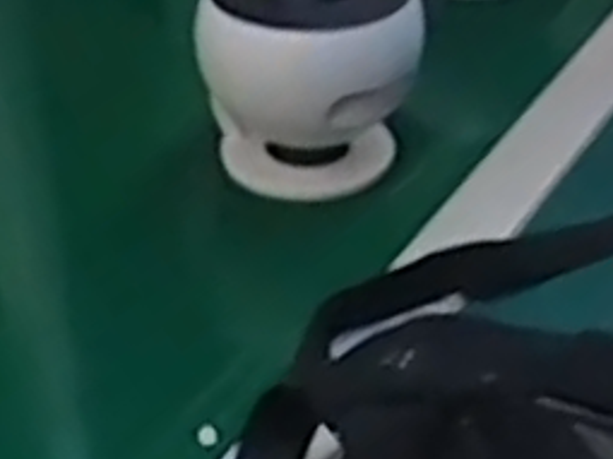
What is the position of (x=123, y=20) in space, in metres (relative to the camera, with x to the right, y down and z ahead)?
(-0.205, -0.236, 1.618)

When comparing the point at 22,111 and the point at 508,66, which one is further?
the point at 22,111

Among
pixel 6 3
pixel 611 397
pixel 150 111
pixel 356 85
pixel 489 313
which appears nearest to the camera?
pixel 611 397

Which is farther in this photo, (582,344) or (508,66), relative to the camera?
(508,66)

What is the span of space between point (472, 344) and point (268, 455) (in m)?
0.093

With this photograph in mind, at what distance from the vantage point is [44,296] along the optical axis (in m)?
1.199

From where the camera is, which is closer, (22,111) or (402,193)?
(402,193)

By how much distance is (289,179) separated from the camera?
78.4 centimetres

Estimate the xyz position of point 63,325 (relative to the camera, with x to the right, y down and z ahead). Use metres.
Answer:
(-0.203, 0.081, 1.205)

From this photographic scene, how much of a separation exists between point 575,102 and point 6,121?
1.548 ft

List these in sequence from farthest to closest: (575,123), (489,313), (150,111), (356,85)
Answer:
(150,111) > (575,123) > (356,85) > (489,313)

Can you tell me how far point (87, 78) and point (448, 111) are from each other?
0.774m

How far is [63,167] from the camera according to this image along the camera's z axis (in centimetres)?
120.7

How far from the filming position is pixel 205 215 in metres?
1.116

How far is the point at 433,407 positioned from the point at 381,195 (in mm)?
446

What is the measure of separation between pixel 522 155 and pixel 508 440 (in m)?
0.526

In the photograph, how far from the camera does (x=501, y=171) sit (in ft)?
3.524

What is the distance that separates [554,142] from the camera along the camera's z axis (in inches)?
39.38

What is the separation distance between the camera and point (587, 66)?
909mm

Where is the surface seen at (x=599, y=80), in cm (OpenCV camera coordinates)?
(17.9, -9.2, 90.9)

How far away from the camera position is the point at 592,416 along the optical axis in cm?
53.7

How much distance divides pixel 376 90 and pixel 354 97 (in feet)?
0.070

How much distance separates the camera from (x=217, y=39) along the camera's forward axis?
74.3 cm
